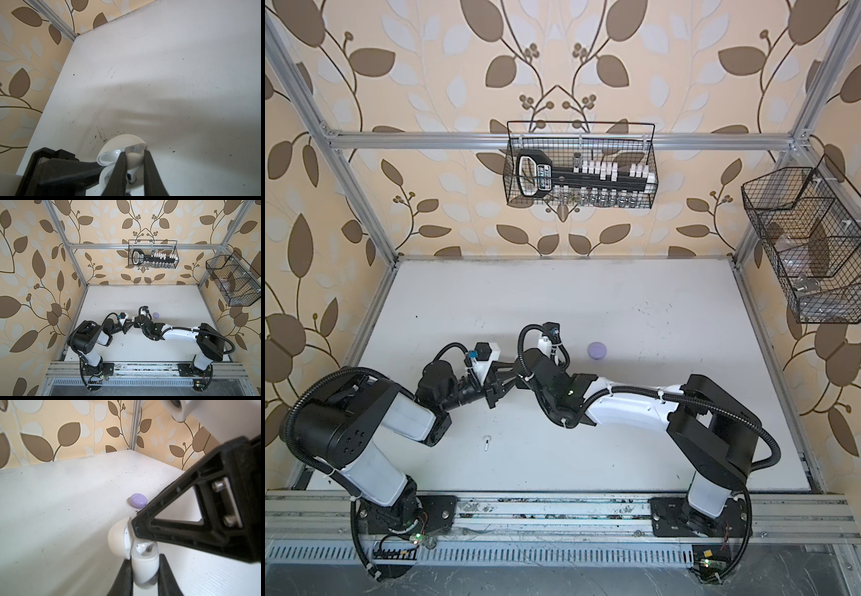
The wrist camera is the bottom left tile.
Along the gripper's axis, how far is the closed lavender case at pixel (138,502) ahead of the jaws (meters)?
0.20 m

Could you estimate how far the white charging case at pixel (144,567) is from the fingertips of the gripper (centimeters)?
2 cm

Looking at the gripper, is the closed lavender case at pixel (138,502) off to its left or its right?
left

